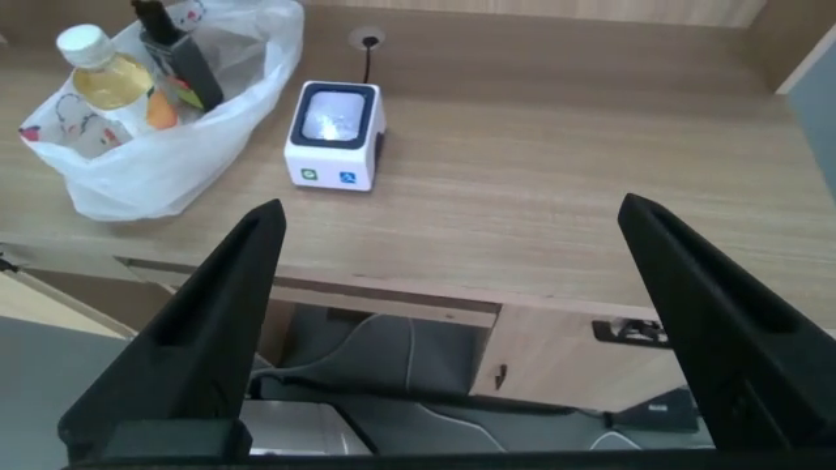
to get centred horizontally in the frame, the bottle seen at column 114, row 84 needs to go right.
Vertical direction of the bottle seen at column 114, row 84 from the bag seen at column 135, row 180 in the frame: up
